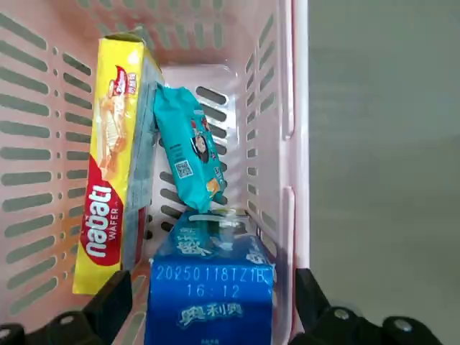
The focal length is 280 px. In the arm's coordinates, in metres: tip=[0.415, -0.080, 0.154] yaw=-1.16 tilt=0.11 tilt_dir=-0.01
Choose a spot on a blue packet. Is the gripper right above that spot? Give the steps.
Blue packet: pixel (210, 284)
Where the gripper would land: (215, 271)
Offset right in the picture ≈ -0.002 m
Offset up in the picture ≈ 0.004 m
Picture right, in the arm's axes = (cos(yaw), sin(yaw)) = (cos(-1.16), sin(-1.16)) = (0.399, -0.917)
Picture up, in the arm's axes = (-sin(yaw), cos(yaw)) = (0.917, 0.399)
Move = offset right · picture right + offset up · picture up = -0.002 · (0.399, -0.917) + 0.004 · (0.917, 0.399) = (0.003, 0.003) m
Target = tip + move = (0.415, -0.080) + (0.003, 0.003) = (0.418, -0.077) m
Distance to move = √(0.003² + 0.003²) = 0.004 m
Lined up (within 0.02 m)? 0.004 < 0.02, so yes
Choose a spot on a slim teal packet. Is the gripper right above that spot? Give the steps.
Slim teal packet: pixel (190, 154)
Where the gripper would land: (215, 271)
Offset right in the picture ≈ -0.024 m
Offset up in the picture ≈ 0.070 m
Picture right, in the arm's axes = (cos(yaw), sin(yaw)) = (cos(-1.16), sin(-1.16)) = (0.399, -0.917)
Picture up, in the arm's axes = (-sin(yaw), cos(yaw)) = (0.917, 0.399)
Move = offset right · picture right + offset up · picture up = -0.024 · (0.399, -0.917) + 0.070 · (0.917, 0.399) = (0.055, 0.050) m
Target = tip + move = (0.415, -0.080) + (0.055, 0.050) = (0.470, -0.030) m
Distance to move = √(0.055² + 0.050²) = 0.074 m
Lined up (within 0.02 m)? 0.074 ≥ 0.02, so no
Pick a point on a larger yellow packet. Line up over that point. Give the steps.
Larger yellow packet: pixel (111, 159)
Where the gripper would land: (215, 271)
Offset right in the picture ≈ -0.077 m
Offset up in the picture ≈ 0.065 m
Picture right, in the arm's axes = (cos(yaw), sin(yaw)) = (cos(-1.16), sin(-1.16)) = (0.399, -0.917)
Picture up, in the arm's axes = (-sin(yaw), cos(yaw)) = (0.917, 0.399)
Move = offset right · picture right + offset up · picture up = -0.077 · (0.399, -0.917) + 0.065 · (0.917, 0.399) = (0.029, 0.097) m
Target = tip + move = (0.415, -0.080) + (0.029, 0.097) = (0.444, 0.017) m
Distance to move = √(0.029² + 0.097²) = 0.101 m
Already lined up (within 0.02 m)? 0.101 ≥ 0.02, so no
